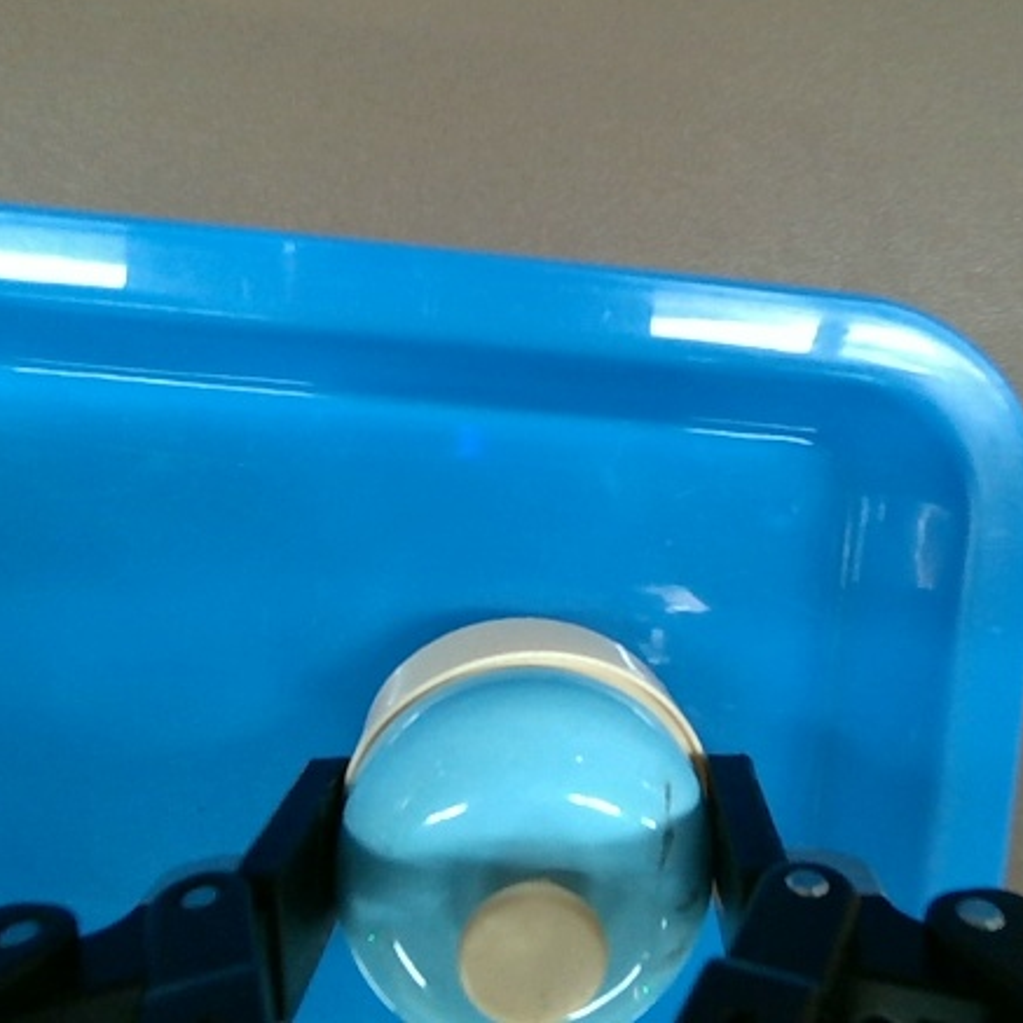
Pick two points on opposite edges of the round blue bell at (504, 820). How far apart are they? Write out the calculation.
Actual span ≈ 5.4 cm
Endpoints: (342, 820), (710, 820)
Apparent span = 710 - 342 = 368 px
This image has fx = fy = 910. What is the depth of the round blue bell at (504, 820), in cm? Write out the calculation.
Depth = focal length · actual span / apparent span = 910 · 5.4 / 368 = 13.4 cm
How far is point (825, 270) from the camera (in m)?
0.176
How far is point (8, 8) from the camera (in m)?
0.160
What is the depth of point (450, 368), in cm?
15.3
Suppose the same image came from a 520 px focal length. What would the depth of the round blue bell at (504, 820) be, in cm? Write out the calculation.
Depth = focal length · actual span / apparent span = 520 · 5.4 / 368 = 7.6 cm
